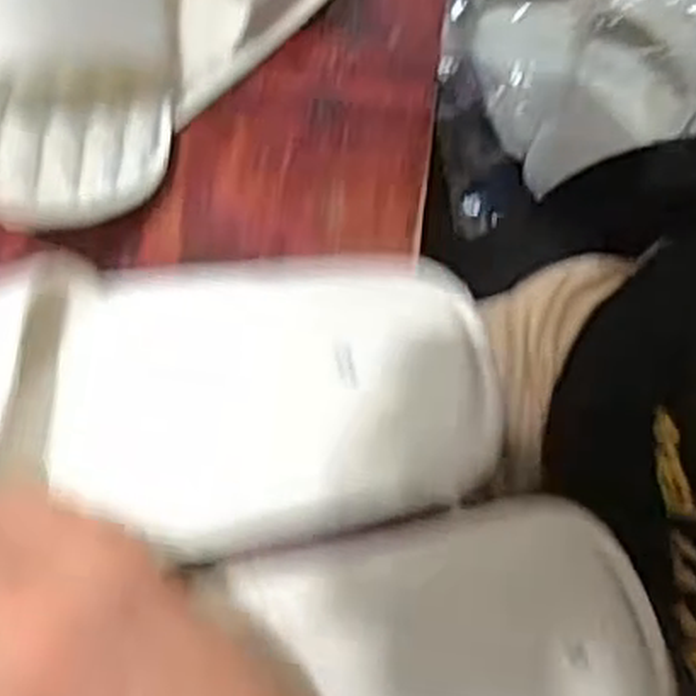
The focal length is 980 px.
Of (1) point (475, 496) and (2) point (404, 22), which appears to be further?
(2) point (404, 22)

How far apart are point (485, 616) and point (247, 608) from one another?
0.07 m

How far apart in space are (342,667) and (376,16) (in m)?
0.24

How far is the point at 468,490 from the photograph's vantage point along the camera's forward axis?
1.010 ft

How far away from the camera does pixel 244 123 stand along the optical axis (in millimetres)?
369

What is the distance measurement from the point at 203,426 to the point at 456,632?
0.323 ft

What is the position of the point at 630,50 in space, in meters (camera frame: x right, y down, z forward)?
(0.214, -0.226, 0.738)

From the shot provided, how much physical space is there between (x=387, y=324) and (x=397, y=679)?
0.355 feet

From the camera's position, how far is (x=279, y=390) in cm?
32.7

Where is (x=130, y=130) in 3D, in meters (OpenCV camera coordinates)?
(-0.077, -0.077, 0.339)

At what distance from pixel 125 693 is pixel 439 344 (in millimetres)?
158

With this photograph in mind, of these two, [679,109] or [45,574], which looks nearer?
[45,574]

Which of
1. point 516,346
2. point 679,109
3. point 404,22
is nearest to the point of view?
point 404,22

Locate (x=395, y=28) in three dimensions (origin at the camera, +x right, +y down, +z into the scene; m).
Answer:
(0.019, -0.128, 0.384)

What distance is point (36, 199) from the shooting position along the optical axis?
308 mm

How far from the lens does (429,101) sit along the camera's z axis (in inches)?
14.83

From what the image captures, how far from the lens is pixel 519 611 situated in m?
0.30

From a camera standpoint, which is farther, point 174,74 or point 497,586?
point 174,74

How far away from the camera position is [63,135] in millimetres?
314

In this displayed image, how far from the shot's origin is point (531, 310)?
1.698 feet

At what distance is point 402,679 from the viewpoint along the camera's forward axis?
11.69 inches

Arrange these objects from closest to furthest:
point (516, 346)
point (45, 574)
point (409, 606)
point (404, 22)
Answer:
1. point (45, 574)
2. point (409, 606)
3. point (404, 22)
4. point (516, 346)

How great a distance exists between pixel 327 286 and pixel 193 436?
0.231 ft
